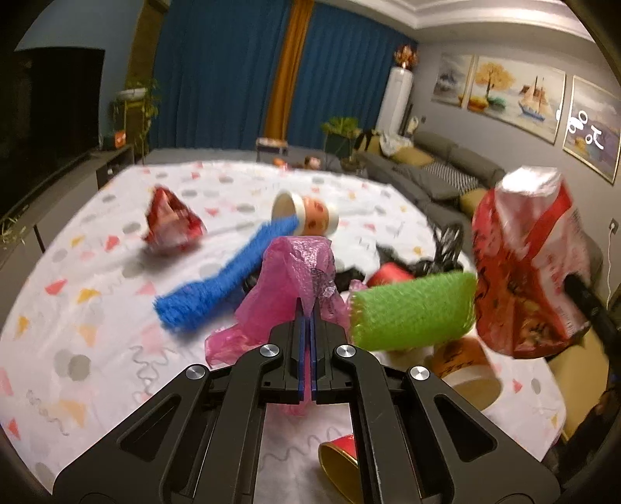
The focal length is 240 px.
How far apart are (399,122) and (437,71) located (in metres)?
1.012

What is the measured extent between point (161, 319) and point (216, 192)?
298 millimetres

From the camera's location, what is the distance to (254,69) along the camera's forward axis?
2.330m

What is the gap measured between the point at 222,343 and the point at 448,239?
0.858 feet

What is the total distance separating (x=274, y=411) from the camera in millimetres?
149

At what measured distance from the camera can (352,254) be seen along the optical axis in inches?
13.60

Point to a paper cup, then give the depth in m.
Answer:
(307, 213), 0.313 m

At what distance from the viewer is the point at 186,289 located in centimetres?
20.3

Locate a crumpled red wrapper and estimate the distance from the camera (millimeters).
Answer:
(171, 221), 238 millimeters

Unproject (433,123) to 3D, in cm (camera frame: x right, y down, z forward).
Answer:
(163.3, -161.8, 246.7)

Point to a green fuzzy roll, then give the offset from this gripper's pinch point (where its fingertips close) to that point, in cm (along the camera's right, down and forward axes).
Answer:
(413, 310), offset (7.6, 1.1, 2.3)

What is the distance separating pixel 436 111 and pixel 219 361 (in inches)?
132.84

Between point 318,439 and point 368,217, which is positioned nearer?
point 318,439

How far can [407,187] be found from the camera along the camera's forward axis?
1.737 m

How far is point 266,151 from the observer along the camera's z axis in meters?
1.643

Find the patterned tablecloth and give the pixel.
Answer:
(97, 310)

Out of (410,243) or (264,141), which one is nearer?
(410,243)

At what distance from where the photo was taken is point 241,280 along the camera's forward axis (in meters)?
0.213

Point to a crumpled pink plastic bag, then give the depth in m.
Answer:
(289, 279), 0.119 m

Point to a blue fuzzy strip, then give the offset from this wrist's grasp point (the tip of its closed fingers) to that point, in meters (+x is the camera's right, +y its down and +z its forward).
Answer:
(229, 271), offset (-0.075, -0.011, 0.087)

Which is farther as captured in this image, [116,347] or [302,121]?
[302,121]

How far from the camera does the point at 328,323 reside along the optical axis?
0.319ft

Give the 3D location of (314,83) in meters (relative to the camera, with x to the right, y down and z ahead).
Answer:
(0.080, -2.180, 2.622)
